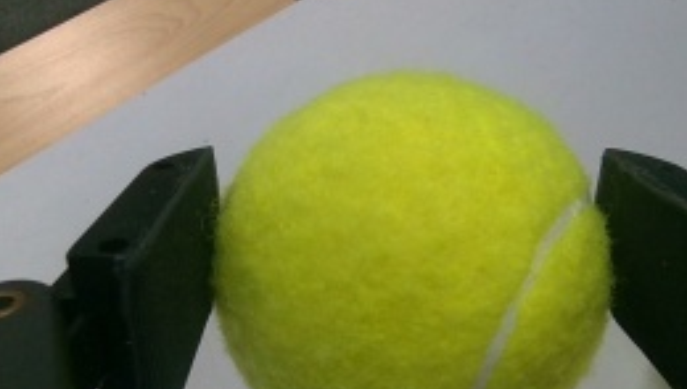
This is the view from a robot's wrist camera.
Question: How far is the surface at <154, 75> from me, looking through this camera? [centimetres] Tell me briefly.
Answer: Close to 34.7cm.

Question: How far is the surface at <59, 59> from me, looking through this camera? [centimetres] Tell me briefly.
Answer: Close to 35.3cm.

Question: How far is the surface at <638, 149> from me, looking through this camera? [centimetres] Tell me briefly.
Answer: Close to 29.0cm.

